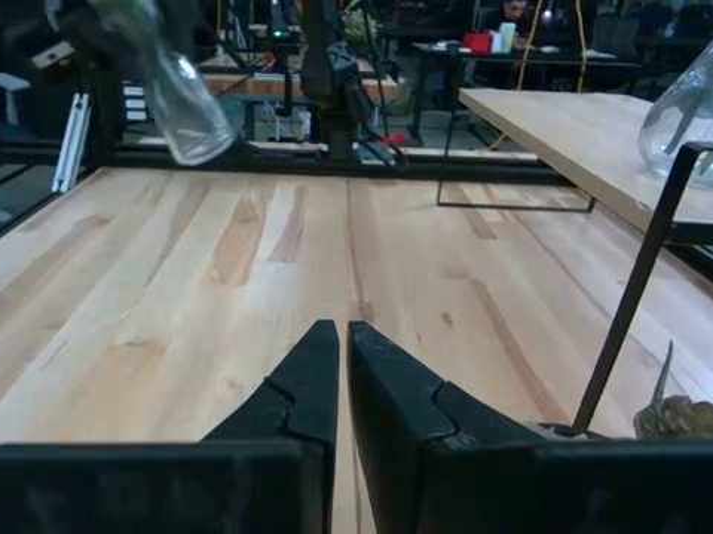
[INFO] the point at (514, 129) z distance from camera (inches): 16.3
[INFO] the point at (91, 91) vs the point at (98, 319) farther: point at (91, 91)
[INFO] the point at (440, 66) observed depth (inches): 171.1
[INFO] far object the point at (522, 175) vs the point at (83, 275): point at (522, 175)
